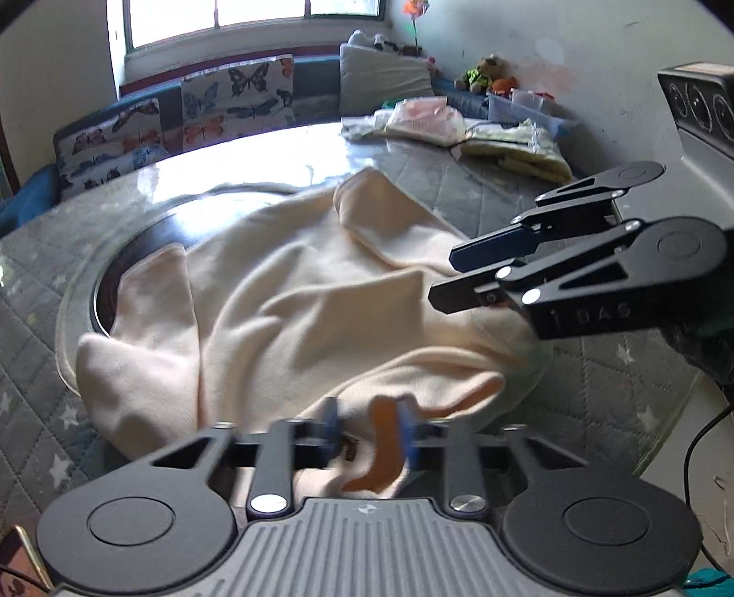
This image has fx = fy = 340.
- camera to the spot at pixel (477, 319) distance pls
- about 188 millimeters
- How far back from the lens is the cream garment near (321, 299)?
- about 241 millimeters
- Work out how far the spot at pixel (80, 352) is from the camera's viewpoint.
- about 166 millimeters
- Which is closest to the camera between the spot at pixel (148, 100) and the spot at pixel (486, 369)?
- the spot at pixel (486, 369)
